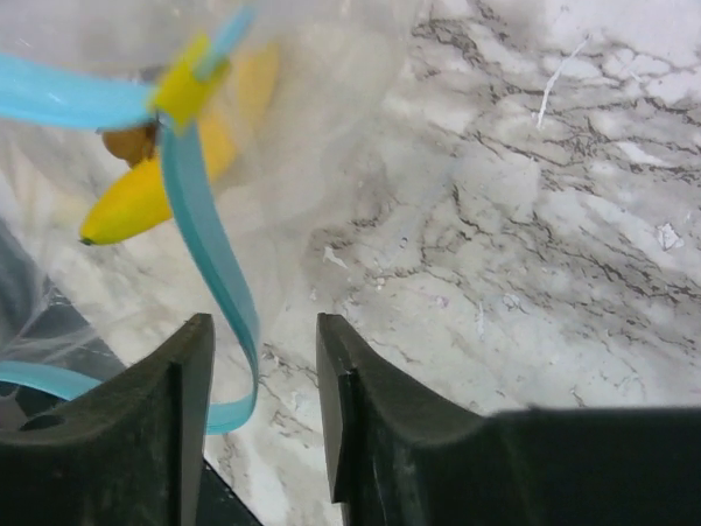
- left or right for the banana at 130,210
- left
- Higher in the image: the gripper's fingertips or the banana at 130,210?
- the banana at 130,210
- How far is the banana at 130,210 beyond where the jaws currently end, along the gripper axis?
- approximately 91 mm
